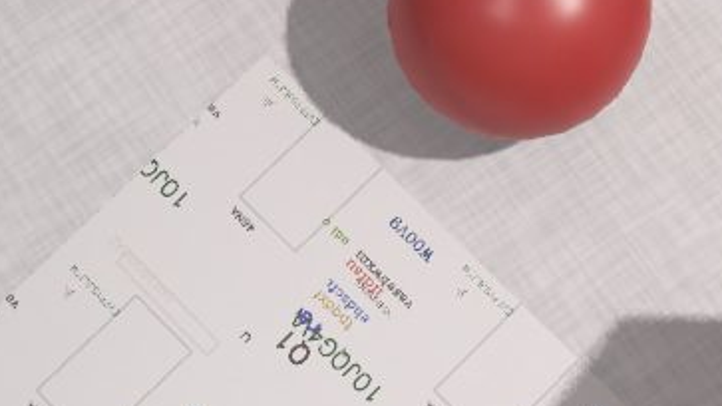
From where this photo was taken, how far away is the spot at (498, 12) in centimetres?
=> 39.1 centimetres
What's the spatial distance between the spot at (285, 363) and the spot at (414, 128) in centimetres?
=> 9.2 centimetres
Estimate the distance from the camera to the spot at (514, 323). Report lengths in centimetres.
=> 44.6 centimetres
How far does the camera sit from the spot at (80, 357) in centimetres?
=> 45.1 centimetres
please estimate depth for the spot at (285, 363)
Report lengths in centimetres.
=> 44.7 centimetres
